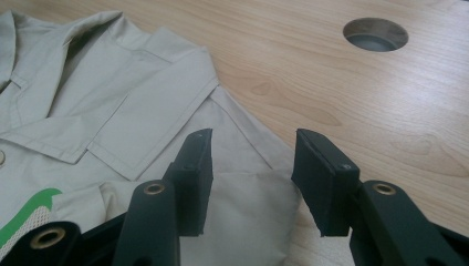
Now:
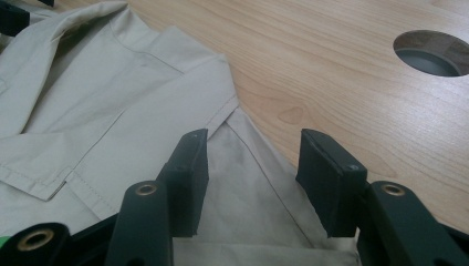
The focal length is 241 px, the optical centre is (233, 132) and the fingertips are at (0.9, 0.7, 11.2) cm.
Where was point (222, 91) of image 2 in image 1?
[205, 74]
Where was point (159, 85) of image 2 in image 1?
[154, 74]
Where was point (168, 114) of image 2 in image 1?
[163, 94]
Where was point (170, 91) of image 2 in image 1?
[164, 77]
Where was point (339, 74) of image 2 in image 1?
[299, 56]
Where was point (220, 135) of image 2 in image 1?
[206, 106]
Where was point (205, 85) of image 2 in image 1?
[191, 70]
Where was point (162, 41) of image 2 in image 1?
[154, 40]
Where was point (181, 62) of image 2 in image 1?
[171, 55]
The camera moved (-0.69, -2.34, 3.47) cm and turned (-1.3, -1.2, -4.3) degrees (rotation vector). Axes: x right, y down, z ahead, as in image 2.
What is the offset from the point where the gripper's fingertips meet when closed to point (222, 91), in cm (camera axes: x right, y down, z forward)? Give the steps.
Match in image 1: (205, 74)
Lens distortion: small
Without the rotation = (205, 74) rotated by (1.3, 1.2, 4.3) degrees = (215, 67)
Parallax in y = 67 - 91 = -24 px
Pixels from centre = 67 - 132 = -65 px
Depth = (focal length × move down - pixels from centre × move ahead) / parallax = (241 × (-2.34) - (-65) × 3.47) / (-24) = (-563.94 - (-225.55)) / (-24) = -338.39 / (-24) = 14.1 cm
Right of the camera = (x - centre x) × depth / focal length = (222 - 233) × 14.1 / 241 = -0.6 cm
Down from the camera = (y - centre y) × depth / focal length = (91 - 132) × 14.1 / 241 = -2.4 cm
Offset = (right, down, depth) - fingertips = (-0.6, -2.4, 14.1) - (0.9, 0.7, 11.2) = (-1.5, -3.1, 2.9) cm
Between the fingers? no
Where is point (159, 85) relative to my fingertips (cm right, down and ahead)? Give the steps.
Match in image 1: (154, 74)
Lens distortion: small
Without the rotation = (154, 74) rotated by (1.3, 1.2, 4.3) degrees = (164, 63)
Parallax in y = 63 - 85 = -22 px
Pixels from centre = 63 - 132 = -69 px
Depth = (focal length × move down - pixels from centre × move ahead) / parallax = (241 × (-2.34) - (-69) × 3.47) / (-22) = (-563.94 - (-239.43)) / (-22) = -324.51 / (-22) = 14.8 cm
Right of the camera = (x - centre x) × depth / focal length = (159 - 233) × 14.8 / 241 = -4.5 cm
Down from the camera = (y - centre y) × depth / focal length = (85 - 132) × 14.8 / 241 = -2.9 cm
Offset = (right, down, depth) - fingertips = (-4.5, -2.9, 14.8) - (0.9, 0.7, 11.2) = (-5.4, -3.6, 3.6) cm
Between the fingers? no
